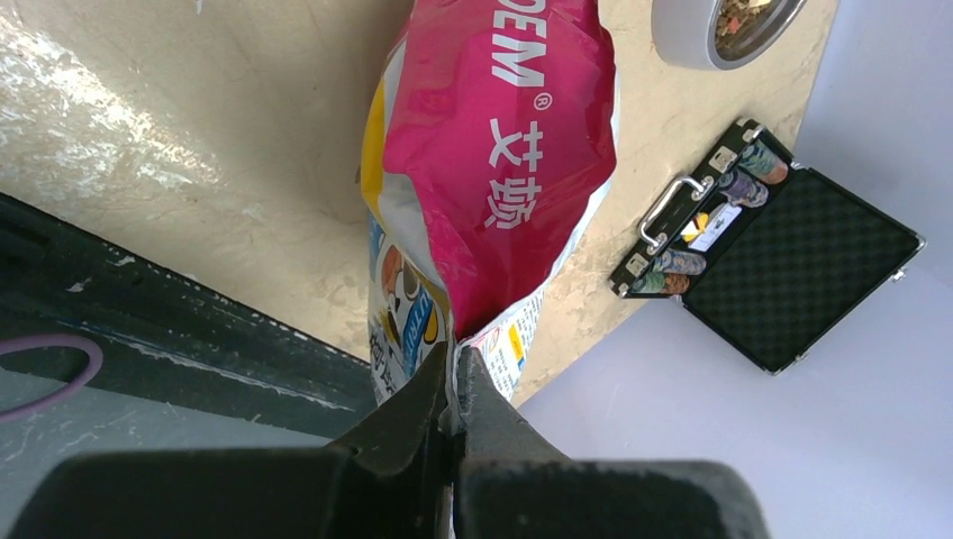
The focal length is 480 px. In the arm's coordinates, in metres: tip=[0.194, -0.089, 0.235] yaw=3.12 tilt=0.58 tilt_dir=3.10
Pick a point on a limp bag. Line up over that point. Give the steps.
Limp bag: at (488, 162)
Where the gripper would land: (248, 61)
Gap right in the image ≈ 0.031 m
Gap up in the image ≈ 0.040 m (as if seen from straight overhead; perspective puts the point's pixel below the landing spot)
Image right, in the arm's axes = (cos(yaw), sin(yaw)) = (cos(3.12), sin(3.12)) = (-1.000, 0.022)
Image up, in the arm's axes = (-sin(yaw), cos(yaw)) = (-0.022, -1.000)
Move = gap right × image right + gap up × image up = 0.031 × (-1.000, 0.022) + 0.040 × (-0.022, -1.000) = (-0.032, -0.039) m
Target = tip + move = (0.194, -0.089) + (-0.032, -0.039) = (0.162, -0.128) m
Distance to move = √((-0.032)² + (-0.039)²) = 0.050 m
Lined up already (within 0.02 m)? 0.050 ≥ 0.02, so no
